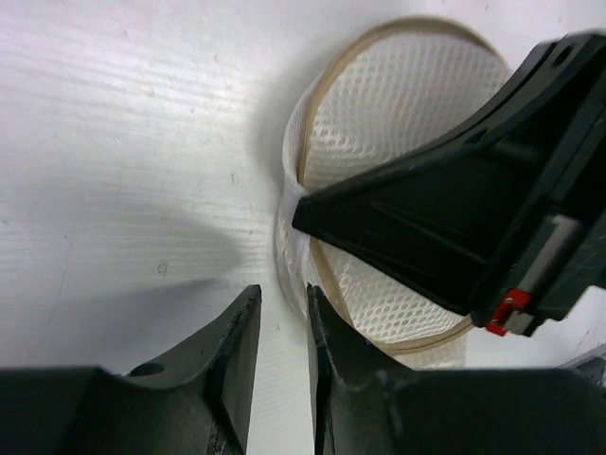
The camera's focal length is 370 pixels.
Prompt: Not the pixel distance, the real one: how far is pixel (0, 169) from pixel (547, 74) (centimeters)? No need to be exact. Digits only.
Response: 18

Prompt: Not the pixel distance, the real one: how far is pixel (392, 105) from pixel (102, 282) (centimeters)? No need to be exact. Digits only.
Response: 15

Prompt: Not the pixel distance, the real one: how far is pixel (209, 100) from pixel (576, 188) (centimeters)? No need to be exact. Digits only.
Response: 13

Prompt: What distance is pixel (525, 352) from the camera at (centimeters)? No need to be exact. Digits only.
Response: 37

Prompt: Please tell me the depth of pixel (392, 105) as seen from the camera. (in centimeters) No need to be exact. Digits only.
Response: 19

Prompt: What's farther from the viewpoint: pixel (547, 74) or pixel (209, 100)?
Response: pixel (209, 100)

